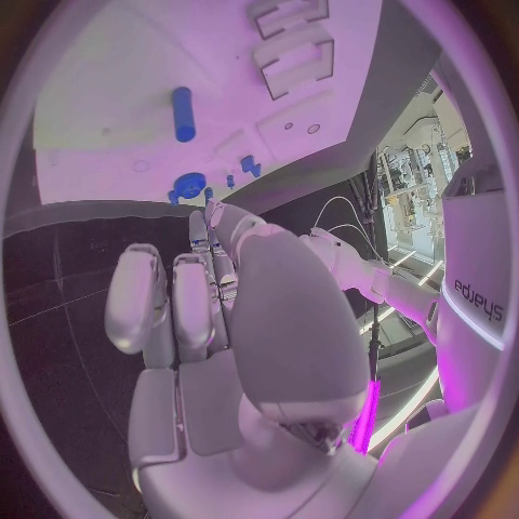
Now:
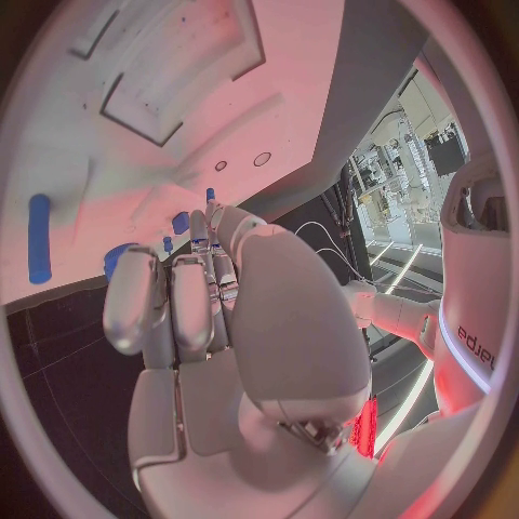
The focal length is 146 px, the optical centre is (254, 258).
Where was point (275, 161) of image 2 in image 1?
[320, 133]
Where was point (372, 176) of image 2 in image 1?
[402, 178]
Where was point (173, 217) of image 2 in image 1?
[242, 158]
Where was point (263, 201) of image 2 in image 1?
[302, 169]
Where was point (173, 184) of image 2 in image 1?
[256, 129]
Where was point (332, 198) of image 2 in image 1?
[359, 185]
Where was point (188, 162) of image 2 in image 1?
[272, 116]
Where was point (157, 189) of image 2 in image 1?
[245, 129]
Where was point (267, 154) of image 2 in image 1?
[317, 125]
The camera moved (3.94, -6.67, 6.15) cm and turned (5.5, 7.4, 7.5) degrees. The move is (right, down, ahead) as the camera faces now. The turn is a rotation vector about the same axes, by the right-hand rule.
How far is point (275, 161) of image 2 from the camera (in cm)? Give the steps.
Match in image 1: (320, 133)
Lens distortion: too large to triangulate
Depth by eye: about 17.8 cm
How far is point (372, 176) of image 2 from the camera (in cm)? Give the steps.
Match in image 1: (402, 178)
Lens distortion: too large to triangulate
Depth by eye: about 239.8 cm
